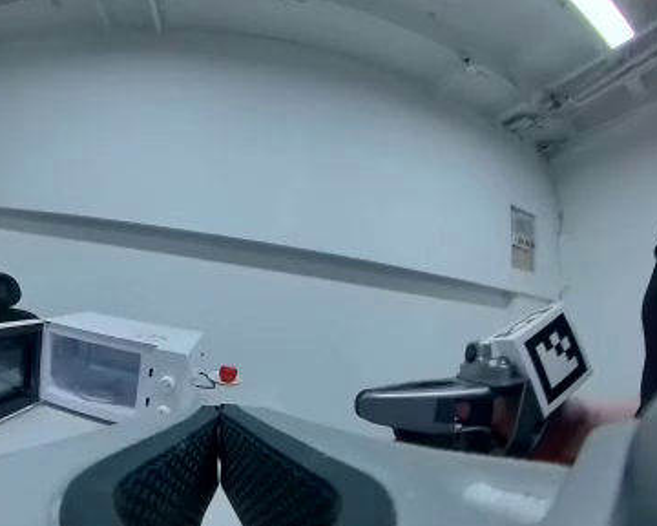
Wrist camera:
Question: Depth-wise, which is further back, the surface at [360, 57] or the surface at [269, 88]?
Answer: The surface at [360, 57].

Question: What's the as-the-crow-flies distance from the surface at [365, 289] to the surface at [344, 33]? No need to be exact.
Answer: 6 ft.

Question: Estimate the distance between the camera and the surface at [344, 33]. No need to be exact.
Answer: 6 ft.

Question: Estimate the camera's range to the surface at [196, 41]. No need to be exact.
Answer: 5 ft.

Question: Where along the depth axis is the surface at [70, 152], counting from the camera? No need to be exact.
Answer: 4 ft.

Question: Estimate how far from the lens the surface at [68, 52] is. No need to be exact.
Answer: 4 ft.

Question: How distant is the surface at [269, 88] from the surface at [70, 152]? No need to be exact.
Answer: 5 ft.

